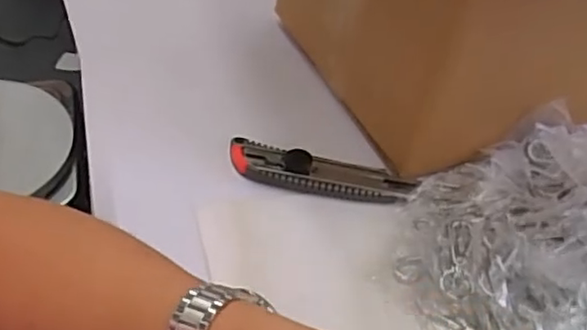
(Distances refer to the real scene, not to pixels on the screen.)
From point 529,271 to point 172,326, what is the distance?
226 millimetres

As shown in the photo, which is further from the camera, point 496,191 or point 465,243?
point 496,191

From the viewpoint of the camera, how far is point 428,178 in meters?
0.482

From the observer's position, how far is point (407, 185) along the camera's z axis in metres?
0.479

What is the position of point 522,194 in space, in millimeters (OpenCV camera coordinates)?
(168, 22, 461)

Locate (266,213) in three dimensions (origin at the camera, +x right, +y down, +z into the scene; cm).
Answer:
(-1.9, 3.6, 45.8)

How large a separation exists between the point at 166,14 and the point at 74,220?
74.9 cm

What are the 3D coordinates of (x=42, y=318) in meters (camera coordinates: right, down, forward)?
(-0.127, 0.078, 0.318)

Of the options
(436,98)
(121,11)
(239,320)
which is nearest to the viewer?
(239,320)

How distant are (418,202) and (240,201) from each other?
133 mm

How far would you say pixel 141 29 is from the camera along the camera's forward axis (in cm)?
108.4

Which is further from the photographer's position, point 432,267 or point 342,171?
point 342,171

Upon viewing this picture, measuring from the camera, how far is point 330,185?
0.468 meters

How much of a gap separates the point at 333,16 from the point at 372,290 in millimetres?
237

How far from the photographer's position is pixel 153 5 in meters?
1.041

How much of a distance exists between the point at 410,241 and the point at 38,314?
249mm

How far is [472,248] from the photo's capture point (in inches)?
16.47

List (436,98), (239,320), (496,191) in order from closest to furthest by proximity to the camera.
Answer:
1. (239,320)
2. (496,191)
3. (436,98)

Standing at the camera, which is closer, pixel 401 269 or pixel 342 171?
pixel 401 269

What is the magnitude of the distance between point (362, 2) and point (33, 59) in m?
1.595

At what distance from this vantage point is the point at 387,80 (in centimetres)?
53.3

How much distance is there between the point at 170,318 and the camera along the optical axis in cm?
30.3

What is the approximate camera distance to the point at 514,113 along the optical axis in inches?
20.13
